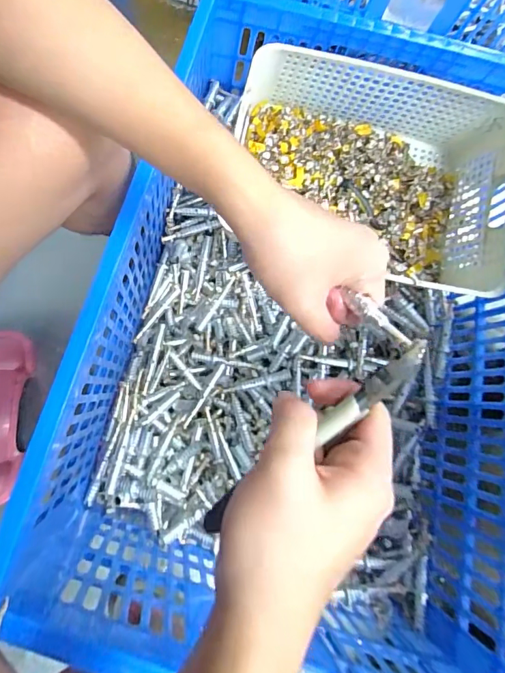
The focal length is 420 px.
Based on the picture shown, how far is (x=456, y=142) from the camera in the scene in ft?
1.983

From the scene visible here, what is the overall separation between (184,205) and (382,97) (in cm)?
31.8

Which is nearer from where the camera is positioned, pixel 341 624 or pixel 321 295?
pixel 321 295

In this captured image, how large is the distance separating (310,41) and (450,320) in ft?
1.398

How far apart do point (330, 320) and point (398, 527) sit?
0.433m

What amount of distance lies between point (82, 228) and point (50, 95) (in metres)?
0.242

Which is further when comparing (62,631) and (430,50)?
(430,50)

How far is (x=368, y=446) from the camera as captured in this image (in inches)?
10.10

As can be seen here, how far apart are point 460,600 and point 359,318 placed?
1.340 feet

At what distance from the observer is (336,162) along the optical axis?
1.947 feet

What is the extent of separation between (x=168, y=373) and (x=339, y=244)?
488 millimetres

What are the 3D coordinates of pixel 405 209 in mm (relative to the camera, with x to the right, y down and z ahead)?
(216, -200, 615)

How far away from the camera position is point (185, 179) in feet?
0.836

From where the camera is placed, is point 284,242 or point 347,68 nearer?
point 284,242

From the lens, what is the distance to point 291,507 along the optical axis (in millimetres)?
230

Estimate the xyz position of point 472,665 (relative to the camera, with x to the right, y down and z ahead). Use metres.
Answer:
(0.204, 0.294, 0.539)

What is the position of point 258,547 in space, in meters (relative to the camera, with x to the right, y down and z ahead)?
(-0.001, 0.086, 0.223)

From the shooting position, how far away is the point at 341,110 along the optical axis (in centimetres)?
58.2

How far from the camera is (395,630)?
0.592 m

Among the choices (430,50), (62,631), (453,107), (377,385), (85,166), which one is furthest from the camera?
(453,107)

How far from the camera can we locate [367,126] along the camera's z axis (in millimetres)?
606

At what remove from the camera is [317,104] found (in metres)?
0.574

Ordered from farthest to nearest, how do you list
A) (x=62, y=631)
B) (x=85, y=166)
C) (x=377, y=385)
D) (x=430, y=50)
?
(x=430, y=50), (x=62, y=631), (x=85, y=166), (x=377, y=385)
